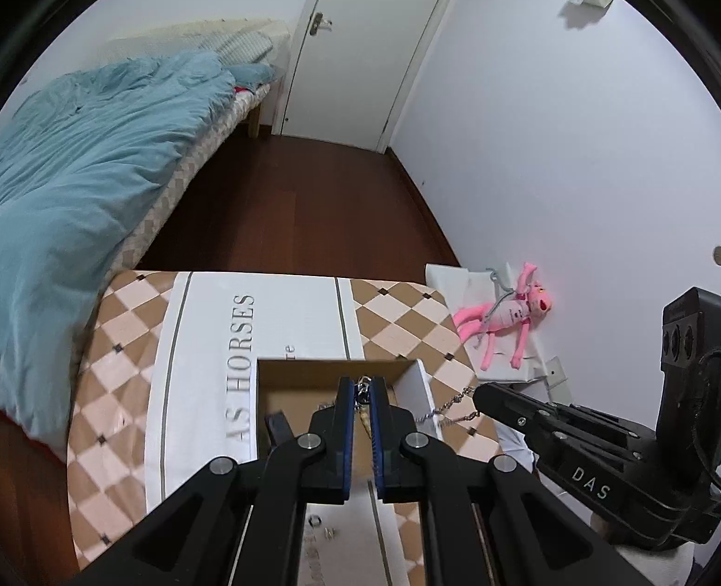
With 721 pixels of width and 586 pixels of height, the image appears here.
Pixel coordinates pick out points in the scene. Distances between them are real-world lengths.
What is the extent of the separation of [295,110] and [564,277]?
79.15 inches

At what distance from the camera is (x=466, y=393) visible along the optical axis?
361mm

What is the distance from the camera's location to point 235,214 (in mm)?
1162

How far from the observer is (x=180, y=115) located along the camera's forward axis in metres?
0.500

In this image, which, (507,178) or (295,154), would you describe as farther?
(295,154)

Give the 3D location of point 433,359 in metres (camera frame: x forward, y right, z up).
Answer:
(0.398, 0.106, -0.097)

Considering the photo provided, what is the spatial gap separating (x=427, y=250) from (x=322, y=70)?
1489 mm

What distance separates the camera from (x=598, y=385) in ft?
1.810

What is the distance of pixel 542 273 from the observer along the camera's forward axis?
800 mm

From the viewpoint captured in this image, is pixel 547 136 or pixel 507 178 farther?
pixel 507 178

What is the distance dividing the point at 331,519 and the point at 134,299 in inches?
14.70

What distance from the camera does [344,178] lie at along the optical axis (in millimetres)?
1675

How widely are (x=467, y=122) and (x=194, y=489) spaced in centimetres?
155.5

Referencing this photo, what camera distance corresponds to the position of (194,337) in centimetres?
30.8

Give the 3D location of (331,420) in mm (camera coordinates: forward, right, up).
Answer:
(101, -11, -49)

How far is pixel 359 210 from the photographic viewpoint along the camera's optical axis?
1.467 m
